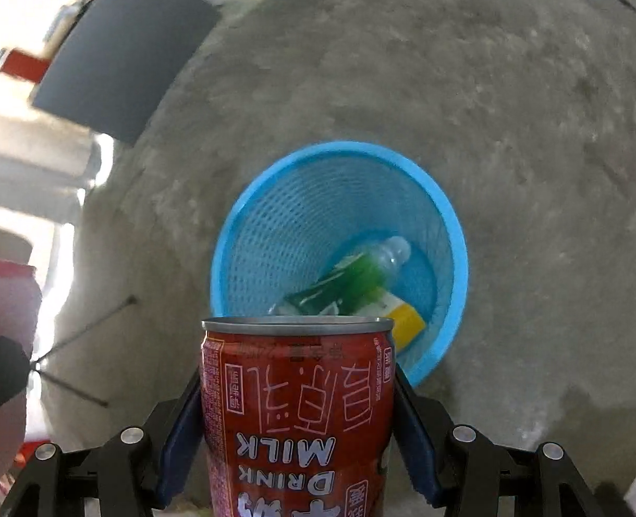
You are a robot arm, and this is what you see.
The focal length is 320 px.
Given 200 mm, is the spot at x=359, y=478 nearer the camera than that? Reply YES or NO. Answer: YES.
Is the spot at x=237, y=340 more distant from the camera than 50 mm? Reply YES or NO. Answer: YES.
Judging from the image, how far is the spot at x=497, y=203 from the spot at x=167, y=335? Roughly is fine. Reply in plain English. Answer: The spot at x=167, y=335 lies at a distance from the spot at x=497, y=203 of about 640 mm.
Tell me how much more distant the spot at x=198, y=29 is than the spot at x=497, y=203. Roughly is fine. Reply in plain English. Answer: The range offset of the spot at x=198, y=29 beyond the spot at x=497, y=203 is 364 mm.
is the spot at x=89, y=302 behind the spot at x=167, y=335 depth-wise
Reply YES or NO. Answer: YES.
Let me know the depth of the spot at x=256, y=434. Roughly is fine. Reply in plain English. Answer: The distance from the camera to the spot at x=256, y=434 is 68 mm.
